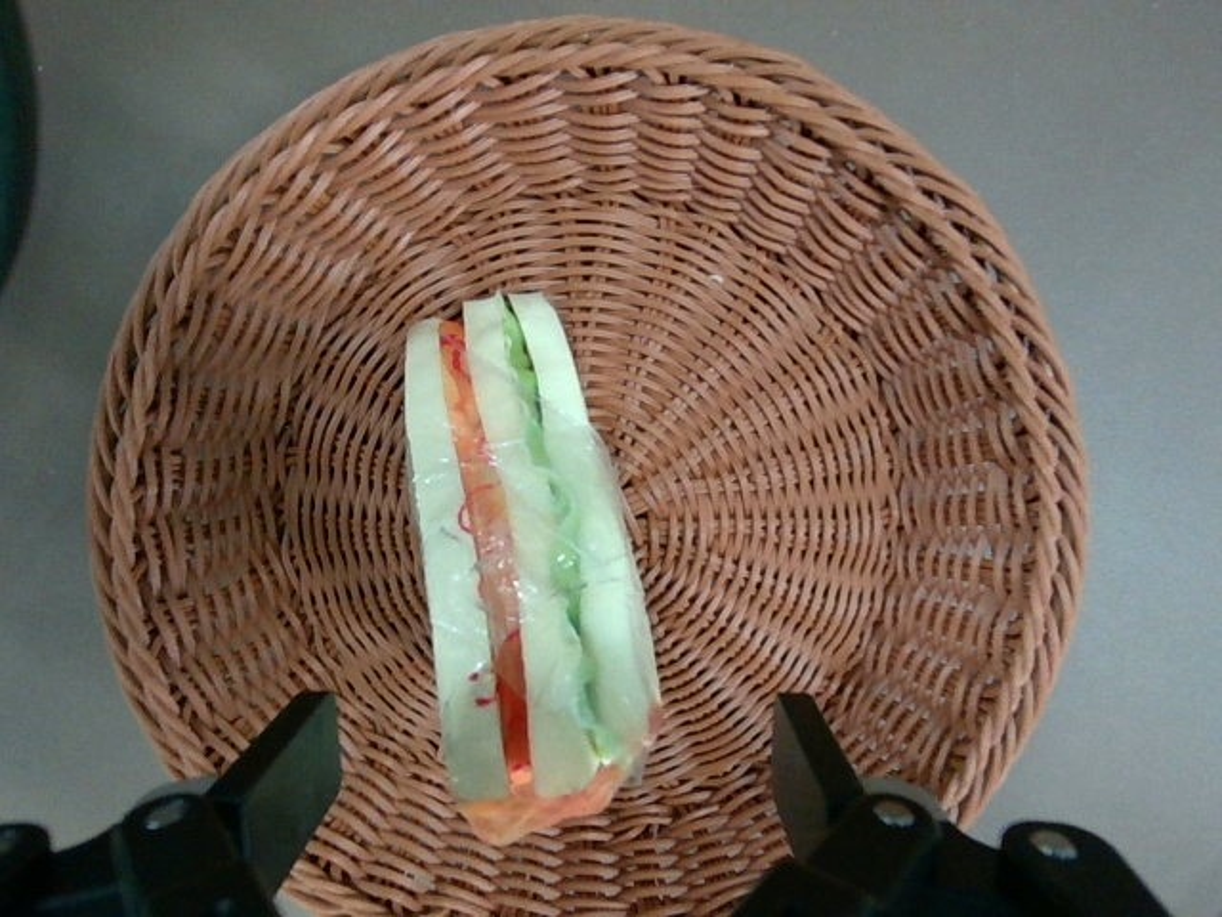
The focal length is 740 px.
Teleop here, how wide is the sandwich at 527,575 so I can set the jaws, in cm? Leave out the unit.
5.0
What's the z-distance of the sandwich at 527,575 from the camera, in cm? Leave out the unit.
17.3
